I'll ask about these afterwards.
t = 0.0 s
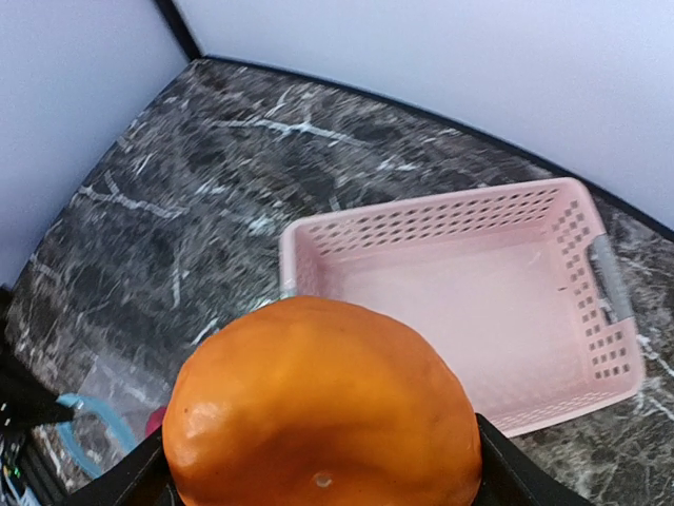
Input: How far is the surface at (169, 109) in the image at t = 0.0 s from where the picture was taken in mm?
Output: 581 mm
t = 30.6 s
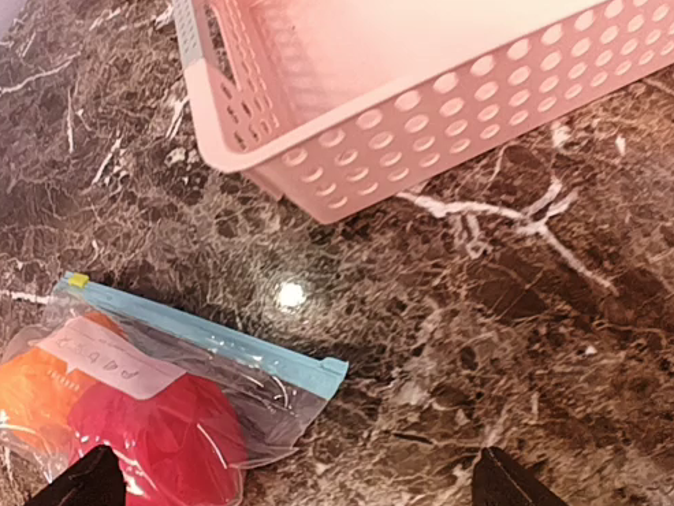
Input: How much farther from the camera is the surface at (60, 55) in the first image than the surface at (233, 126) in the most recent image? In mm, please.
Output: 271 mm
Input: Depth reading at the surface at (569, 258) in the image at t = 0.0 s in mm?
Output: 315 mm
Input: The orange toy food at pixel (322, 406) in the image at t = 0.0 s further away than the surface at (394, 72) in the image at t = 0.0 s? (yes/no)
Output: no
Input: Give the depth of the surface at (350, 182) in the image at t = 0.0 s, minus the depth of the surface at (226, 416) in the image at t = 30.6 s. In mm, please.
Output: 258 mm
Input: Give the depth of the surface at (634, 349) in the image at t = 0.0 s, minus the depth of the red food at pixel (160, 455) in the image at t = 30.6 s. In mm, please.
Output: 68 mm
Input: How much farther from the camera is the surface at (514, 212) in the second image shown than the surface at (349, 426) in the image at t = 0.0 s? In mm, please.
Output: 133 mm
